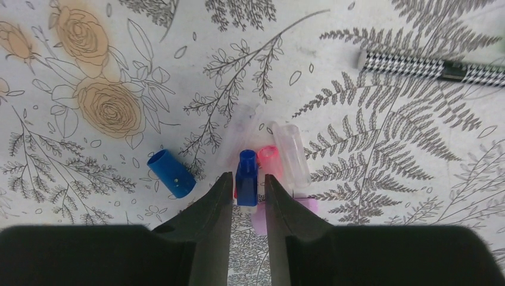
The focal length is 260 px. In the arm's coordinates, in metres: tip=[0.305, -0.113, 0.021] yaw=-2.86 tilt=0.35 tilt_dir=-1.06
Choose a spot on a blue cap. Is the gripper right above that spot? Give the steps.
Blue cap: pixel (246, 170)
Spot straight below the gripper: (249, 177)
Gap right in the image ~ -0.001 m
Gap up in the image ~ 0.008 m
Image right, in the arm's axes = (cos(yaw), sin(yaw)) = (cos(-2.86), sin(-2.86)) = (-0.961, -0.278)
Image up, in the arm's axes = (-sin(yaw), cos(yaw)) = (0.278, -0.961)
Move = gap right * image right + gap up * image up = -0.001 * (-0.961, -0.278) + 0.008 * (0.278, -0.961) = (0.003, -0.007) m
Target = tip + move = (0.305, -0.113) + (0.003, -0.007) = (0.308, -0.120) m
Length of the move = sqrt(0.003**2 + (-0.007)**2) = 0.008 m
Lined up (within 0.02 m)? 0.008 < 0.02, so yes
